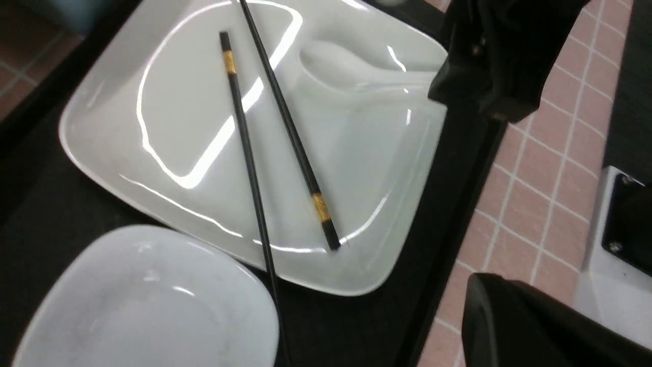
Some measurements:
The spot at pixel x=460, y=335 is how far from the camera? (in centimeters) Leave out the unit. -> 8.7
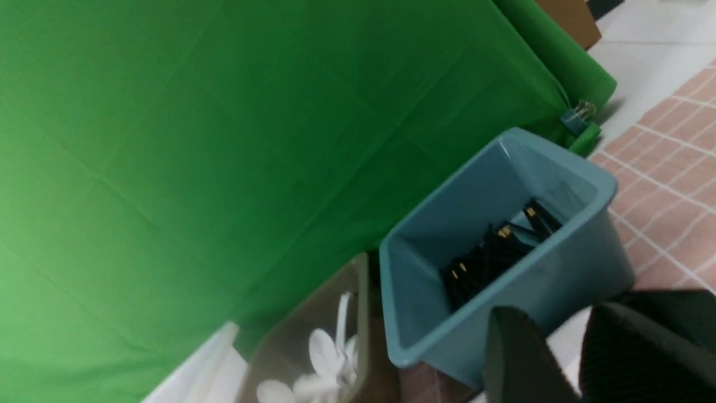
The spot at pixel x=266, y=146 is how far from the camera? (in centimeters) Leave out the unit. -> 65.5
